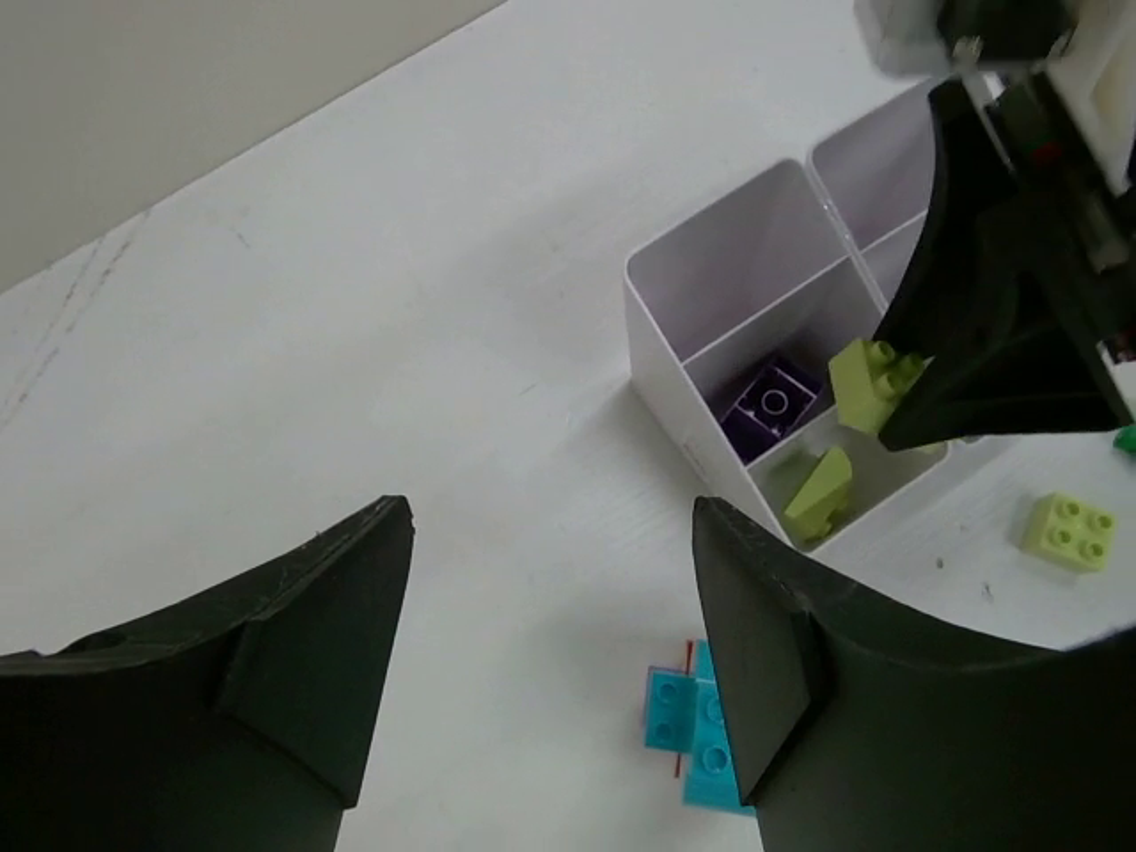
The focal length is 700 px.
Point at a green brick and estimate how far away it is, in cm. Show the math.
Location: (822, 497)
Opposite edges: (804, 484), (844, 511)
Apparent span = √((844 - 804)² + (511 - 484)²) = 48 px
Real span ≈ 2.5 cm
Depth = focal length · real span / apparent span = 700 · 2.5 / 48 = 36.5 cm
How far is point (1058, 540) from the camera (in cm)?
35.5
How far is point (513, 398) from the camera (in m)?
0.42
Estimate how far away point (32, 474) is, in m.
0.44
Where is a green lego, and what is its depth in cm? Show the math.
Location: (1071, 533)
Opposite edges: (1059, 565), (1081, 503)
Apparent span = √((1081 - 1059)² + (565 - 503)²) = 66 px
Real span ≈ 3.4 cm
Depth = focal length · real span / apparent span = 700 · 3.4 / 66 = 36.1 cm
